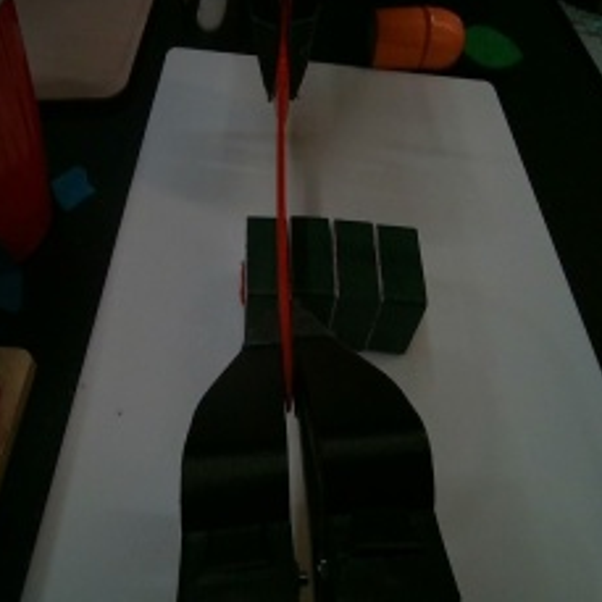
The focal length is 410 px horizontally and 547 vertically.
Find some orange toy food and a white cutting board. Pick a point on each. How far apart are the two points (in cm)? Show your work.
Orange toy food: pixel (416, 35), depth ≈ 33.3 cm
White cutting board: pixel (490, 403), depth ≈ 20.3 cm
Difference across the image ≈ 19.5 cm
Depth difference = 33.3 - 20.3 = 13.0 cm
Distance = √(difference across the image² + depth difference²) = √(19.5² + 13.0²) = 23.4 cm
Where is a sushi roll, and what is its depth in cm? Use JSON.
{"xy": [332, 282], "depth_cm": 18.0}
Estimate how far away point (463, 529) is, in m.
0.17
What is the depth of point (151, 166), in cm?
27.1
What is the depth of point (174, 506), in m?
0.17
